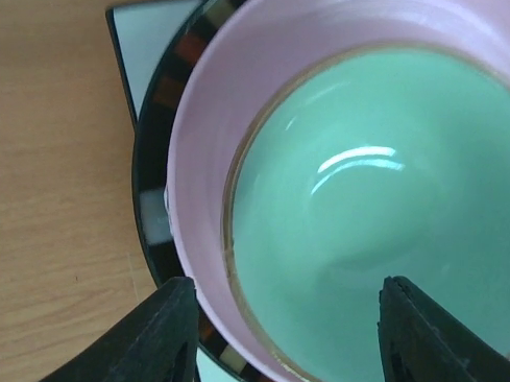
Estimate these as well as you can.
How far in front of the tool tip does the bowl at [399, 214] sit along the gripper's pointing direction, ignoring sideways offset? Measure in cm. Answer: About 9.6 cm along the axis.
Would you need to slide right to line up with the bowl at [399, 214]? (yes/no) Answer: yes
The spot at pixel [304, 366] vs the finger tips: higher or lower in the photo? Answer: In the photo, the spot at pixel [304, 366] appears lower than the finger tips.
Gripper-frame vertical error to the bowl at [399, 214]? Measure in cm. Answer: The gripper should go 3.9 cm down.
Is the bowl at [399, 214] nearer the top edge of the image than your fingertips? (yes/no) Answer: Yes.
